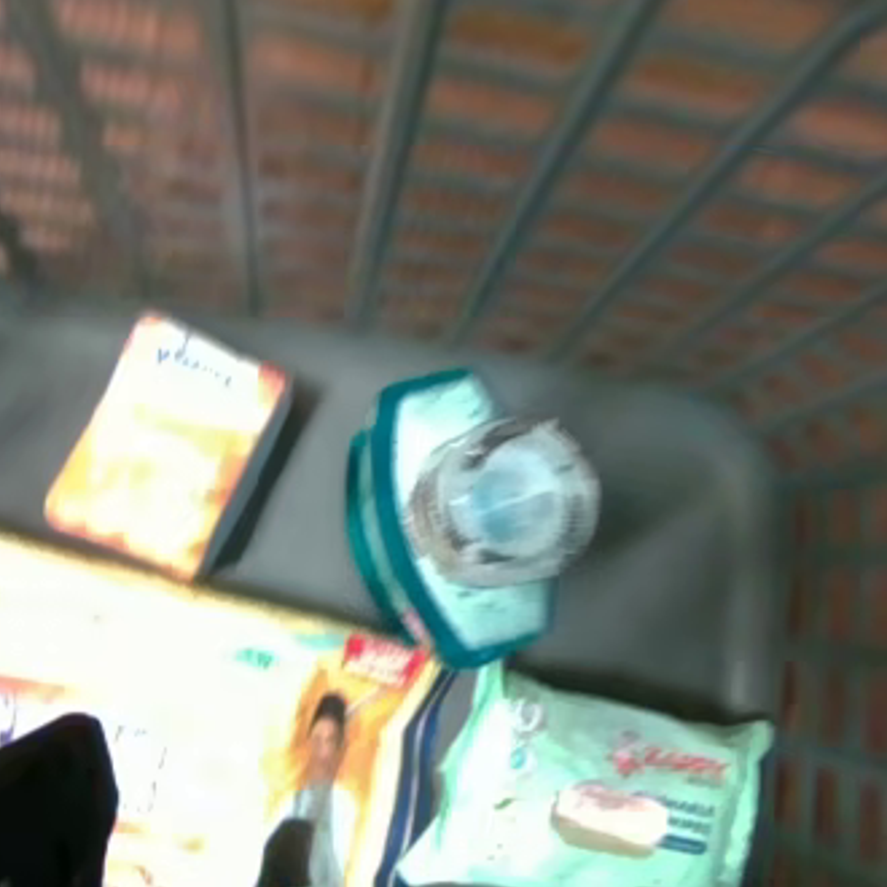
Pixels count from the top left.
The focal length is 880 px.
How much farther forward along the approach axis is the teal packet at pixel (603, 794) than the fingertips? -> 14.9 cm
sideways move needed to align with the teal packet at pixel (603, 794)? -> 2.9 cm right
